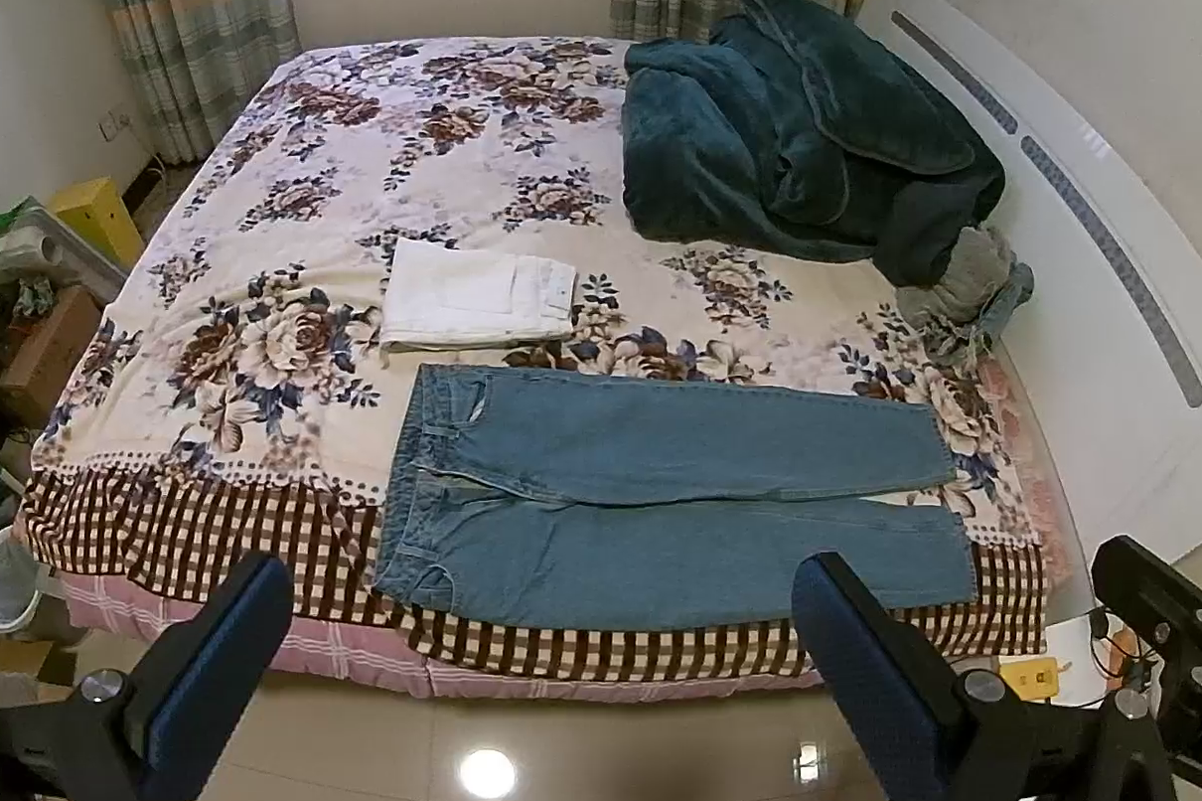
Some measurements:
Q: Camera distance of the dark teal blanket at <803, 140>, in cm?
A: ~101.7 cm.
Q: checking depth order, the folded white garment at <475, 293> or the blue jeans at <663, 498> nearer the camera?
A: The blue jeans.
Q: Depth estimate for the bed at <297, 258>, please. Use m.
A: ~1.085 m.
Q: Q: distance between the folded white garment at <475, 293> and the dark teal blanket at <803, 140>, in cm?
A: ~67.3 cm.
